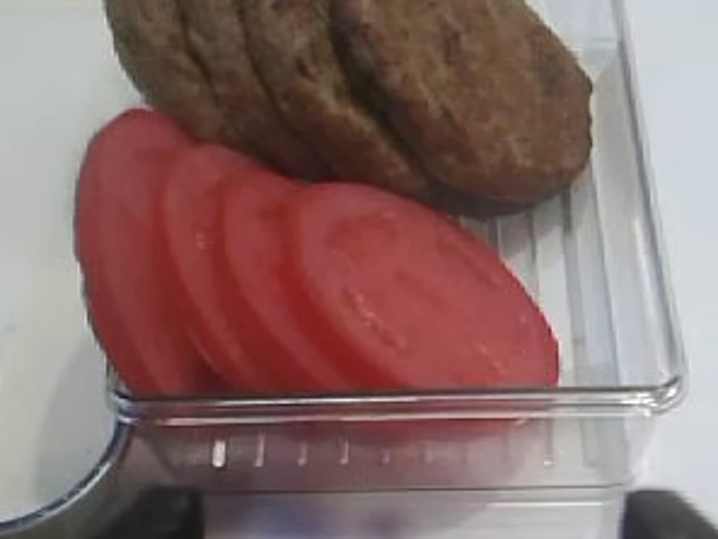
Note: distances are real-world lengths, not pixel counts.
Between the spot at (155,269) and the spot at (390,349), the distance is 0.057 m.
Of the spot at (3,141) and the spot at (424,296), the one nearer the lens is the spot at (424,296).
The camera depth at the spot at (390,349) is 0.276 m.
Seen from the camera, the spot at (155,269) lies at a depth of 0.277 m.
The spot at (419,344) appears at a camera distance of 0.284 m.
